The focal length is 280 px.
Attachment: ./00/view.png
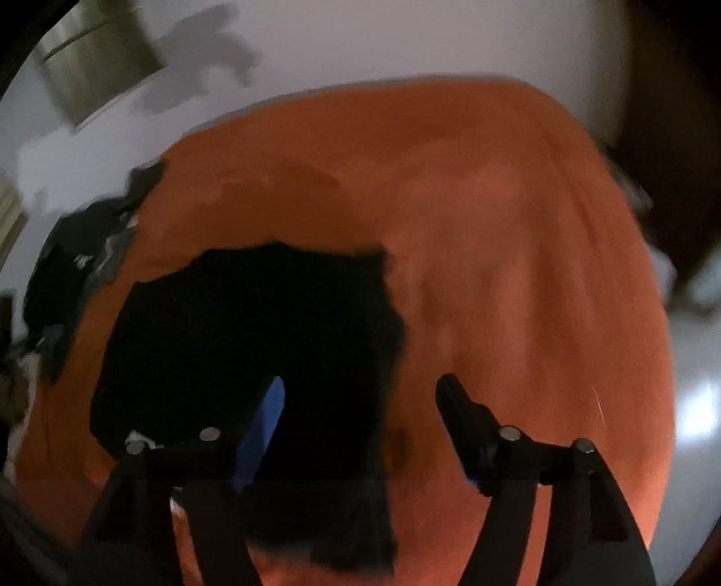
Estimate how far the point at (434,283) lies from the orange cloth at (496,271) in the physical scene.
2.6 inches.
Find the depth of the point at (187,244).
16.4 inches.
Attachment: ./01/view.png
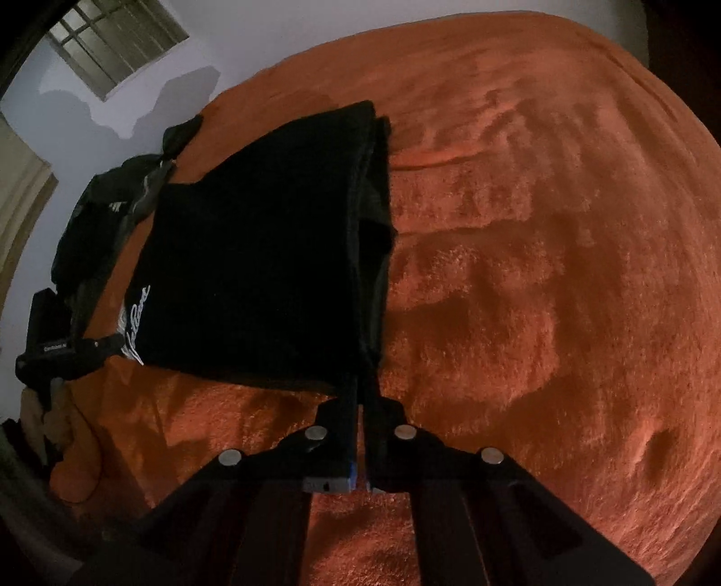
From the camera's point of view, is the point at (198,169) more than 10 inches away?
Yep.
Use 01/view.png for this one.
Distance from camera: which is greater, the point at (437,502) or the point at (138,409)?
The point at (138,409).
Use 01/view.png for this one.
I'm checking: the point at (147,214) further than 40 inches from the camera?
Nope.
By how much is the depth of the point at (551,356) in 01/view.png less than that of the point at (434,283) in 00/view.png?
6.1 inches.
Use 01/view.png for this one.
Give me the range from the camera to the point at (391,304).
6.1 inches.
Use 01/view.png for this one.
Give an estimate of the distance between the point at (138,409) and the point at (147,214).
18.1 inches.
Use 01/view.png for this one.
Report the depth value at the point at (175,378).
7.8 inches.
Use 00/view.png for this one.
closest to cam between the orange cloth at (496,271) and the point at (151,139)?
The orange cloth at (496,271).
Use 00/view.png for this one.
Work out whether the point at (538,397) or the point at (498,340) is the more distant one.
The point at (498,340).
